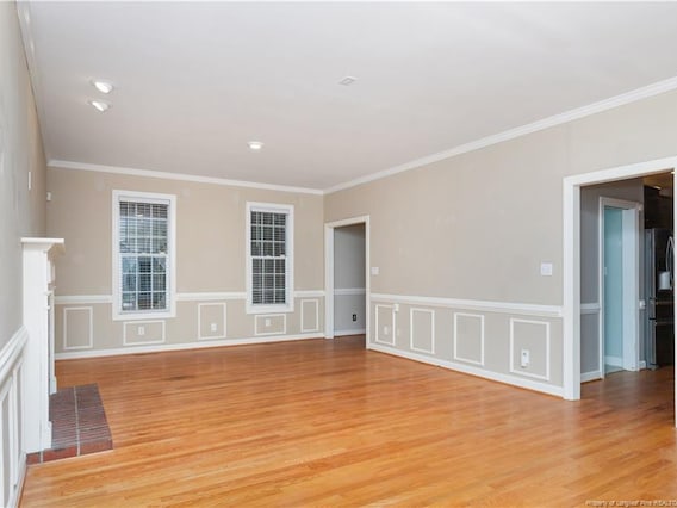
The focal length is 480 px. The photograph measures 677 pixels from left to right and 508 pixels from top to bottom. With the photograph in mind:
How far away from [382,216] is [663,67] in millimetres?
3985

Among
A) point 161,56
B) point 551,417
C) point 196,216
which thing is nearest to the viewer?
point 161,56

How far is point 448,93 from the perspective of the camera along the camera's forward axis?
13.0ft

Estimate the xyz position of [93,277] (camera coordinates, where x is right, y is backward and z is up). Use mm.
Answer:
(-3383, -6567, -321)

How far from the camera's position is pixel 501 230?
16.9 ft

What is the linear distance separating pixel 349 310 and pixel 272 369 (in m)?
3.22

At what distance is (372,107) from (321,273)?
4.55 meters

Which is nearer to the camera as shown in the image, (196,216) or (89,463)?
(89,463)

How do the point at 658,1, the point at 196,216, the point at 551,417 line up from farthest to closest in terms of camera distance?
the point at 196,216
the point at 551,417
the point at 658,1

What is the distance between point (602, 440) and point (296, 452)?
6.98 ft

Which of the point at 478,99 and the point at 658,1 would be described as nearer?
the point at 658,1

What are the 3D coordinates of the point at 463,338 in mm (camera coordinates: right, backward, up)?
(1444, -5573, -975)

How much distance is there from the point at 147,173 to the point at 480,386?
210 inches

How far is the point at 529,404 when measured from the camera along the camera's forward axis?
4272mm

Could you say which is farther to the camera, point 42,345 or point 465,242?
point 465,242

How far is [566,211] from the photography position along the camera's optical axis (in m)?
4.48

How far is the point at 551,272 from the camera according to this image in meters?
4.64

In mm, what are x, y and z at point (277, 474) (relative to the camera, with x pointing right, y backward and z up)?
(-363, -2822, -1298)

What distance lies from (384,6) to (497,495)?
2.71 meters

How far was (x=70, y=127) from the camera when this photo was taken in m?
4.83

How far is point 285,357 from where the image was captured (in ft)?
21.7

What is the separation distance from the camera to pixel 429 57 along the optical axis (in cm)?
329

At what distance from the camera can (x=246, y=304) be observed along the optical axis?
25.3 ft
